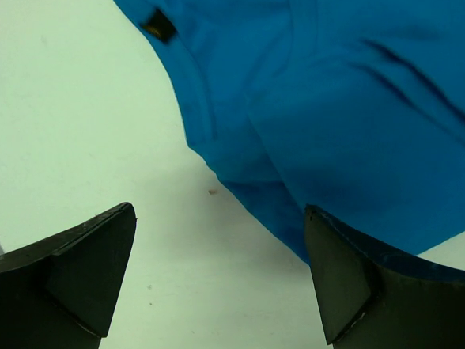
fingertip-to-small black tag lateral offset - Left by 4 centimetres.
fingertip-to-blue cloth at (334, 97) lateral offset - Right by 7 centimetres.
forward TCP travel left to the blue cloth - 7 centimetres.
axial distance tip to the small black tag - 10 centimetres.
